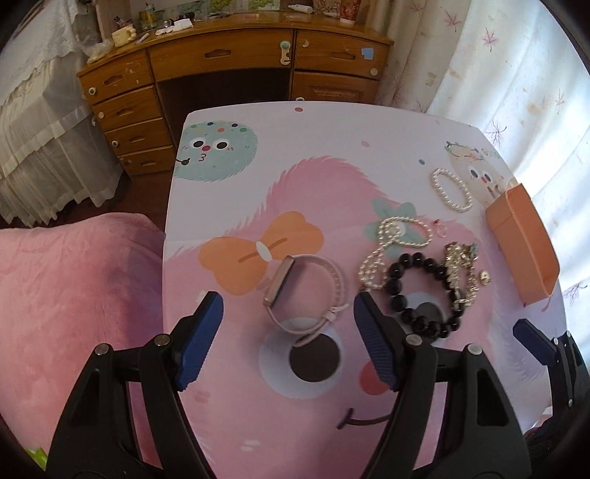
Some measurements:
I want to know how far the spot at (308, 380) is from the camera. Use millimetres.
152 mm

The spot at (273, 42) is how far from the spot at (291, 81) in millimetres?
174 mm

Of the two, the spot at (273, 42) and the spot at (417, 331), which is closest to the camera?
the spot at (417, 331)

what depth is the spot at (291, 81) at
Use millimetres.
691 mm

